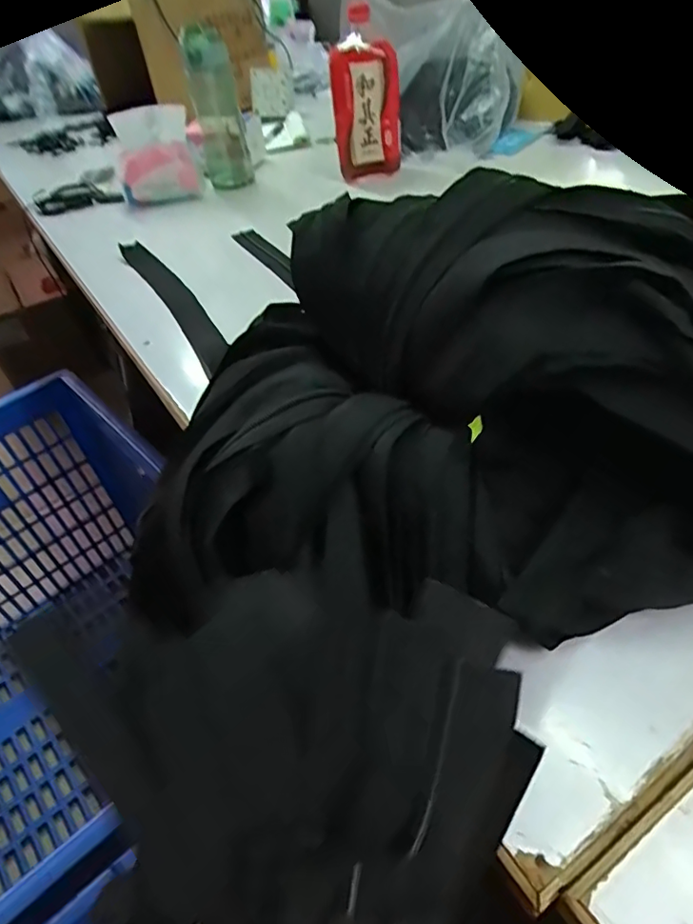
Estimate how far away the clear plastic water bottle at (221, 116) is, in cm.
85.1
